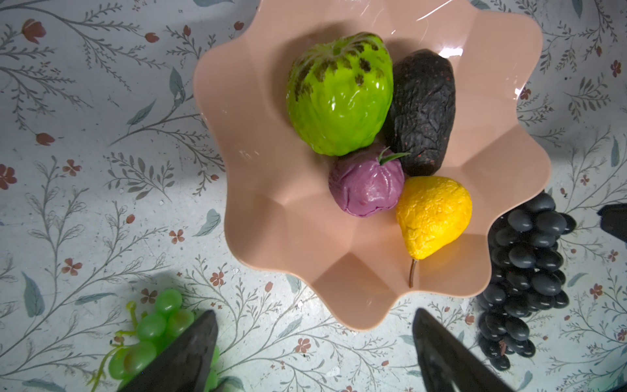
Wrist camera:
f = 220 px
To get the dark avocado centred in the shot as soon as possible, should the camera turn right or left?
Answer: Right.
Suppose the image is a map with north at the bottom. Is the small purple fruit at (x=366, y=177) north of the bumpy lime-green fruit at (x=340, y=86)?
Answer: Yes.
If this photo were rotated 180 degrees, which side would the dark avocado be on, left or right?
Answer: Left.
